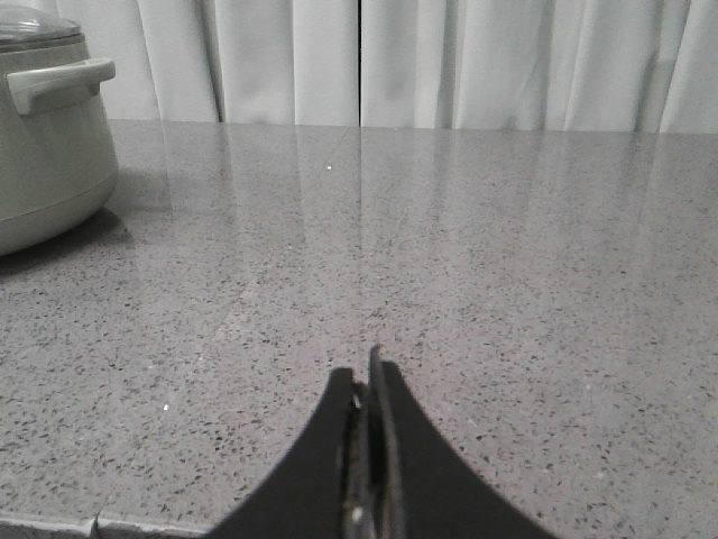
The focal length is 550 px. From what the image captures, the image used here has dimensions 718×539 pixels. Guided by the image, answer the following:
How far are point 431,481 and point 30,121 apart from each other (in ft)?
1.193

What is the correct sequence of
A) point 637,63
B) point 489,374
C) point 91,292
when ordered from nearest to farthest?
1. point 489,374
2. point 91,292
3. point 637,63

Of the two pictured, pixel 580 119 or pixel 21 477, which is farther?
pixel 580 119

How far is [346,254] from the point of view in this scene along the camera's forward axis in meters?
0.387

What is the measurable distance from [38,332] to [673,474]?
0.306 meters

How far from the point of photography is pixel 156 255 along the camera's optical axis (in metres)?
0.386

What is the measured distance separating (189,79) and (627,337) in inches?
25.66

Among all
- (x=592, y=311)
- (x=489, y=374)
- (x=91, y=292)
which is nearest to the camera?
(x=489, y=374)

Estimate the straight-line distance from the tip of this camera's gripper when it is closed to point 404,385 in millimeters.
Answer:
17

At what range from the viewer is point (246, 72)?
74.3cm

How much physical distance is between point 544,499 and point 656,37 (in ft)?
2.116

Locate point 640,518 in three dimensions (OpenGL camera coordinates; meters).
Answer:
(0.098, -0.090, -0.193)

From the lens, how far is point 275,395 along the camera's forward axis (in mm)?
251

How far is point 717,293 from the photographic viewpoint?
0.335 metres

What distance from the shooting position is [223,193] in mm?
506

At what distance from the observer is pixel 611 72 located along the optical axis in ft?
2.238

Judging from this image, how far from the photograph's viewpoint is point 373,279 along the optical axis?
13.92 inches

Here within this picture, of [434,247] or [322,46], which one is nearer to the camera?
[434,247]

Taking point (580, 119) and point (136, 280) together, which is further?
point (580, 119)

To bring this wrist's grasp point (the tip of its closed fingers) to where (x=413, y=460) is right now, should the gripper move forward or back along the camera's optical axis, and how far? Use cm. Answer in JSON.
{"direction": "back", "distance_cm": 3.9}

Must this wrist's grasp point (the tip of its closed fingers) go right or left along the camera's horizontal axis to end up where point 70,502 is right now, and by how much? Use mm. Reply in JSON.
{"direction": "left", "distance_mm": 105}

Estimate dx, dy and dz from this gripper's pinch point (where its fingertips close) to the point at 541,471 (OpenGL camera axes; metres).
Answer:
(0.068, -0.050, -0.095)

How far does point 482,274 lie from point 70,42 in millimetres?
315

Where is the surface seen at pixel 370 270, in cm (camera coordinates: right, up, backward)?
(1.0, -0.9, -36.5)

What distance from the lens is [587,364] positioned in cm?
27.2

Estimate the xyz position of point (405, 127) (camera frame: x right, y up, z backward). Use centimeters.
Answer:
(6.8, 17.5, -75.2)

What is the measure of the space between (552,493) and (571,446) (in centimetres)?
2.8
